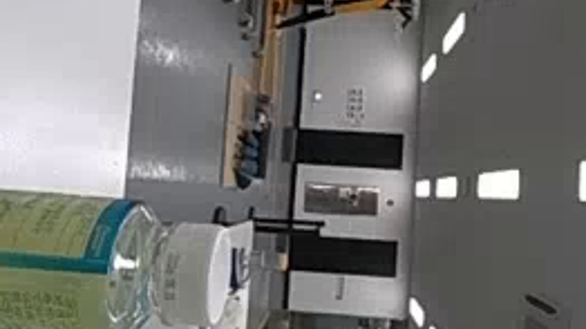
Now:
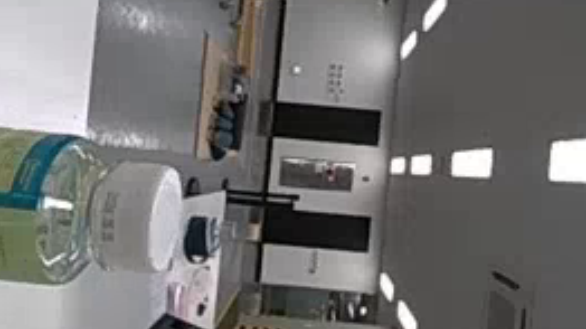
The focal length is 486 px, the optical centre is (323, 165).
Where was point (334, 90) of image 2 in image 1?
[355, 115]
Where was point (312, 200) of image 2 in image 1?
[337, 225]
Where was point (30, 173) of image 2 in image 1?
[101, 238]
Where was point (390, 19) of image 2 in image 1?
[408, 43]
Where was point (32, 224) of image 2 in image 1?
[104, 287]
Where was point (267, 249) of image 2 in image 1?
[293, 276]
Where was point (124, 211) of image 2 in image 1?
[184, 272]
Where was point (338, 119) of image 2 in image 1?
[361, 144]
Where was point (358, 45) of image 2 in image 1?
[378, 70]
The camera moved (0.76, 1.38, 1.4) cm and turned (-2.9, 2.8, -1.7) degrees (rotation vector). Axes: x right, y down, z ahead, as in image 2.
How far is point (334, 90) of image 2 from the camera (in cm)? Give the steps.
Same point in image 1: (355, 115)
Lens distortion: small
With the camera's turn undone = (355, 115) rotated by (2.9, -2.8, 1.7) degrees = (333, 91)
Disparity in x = 333 - 334 = -1 px, too small to triangulate
Depth ≈ 825.7 cm
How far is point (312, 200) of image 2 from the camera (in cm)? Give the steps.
Same point in image 1: (337, 225)
Lens distortion: small
With the camera's turn undone = (337, 225) rotated by (2.9, -2.8, 1.7) degrees = (312, 200)
Disparity in x = 312 - 312 = 0 px, too small to triangulate
Depth ≈ 822.3 cm
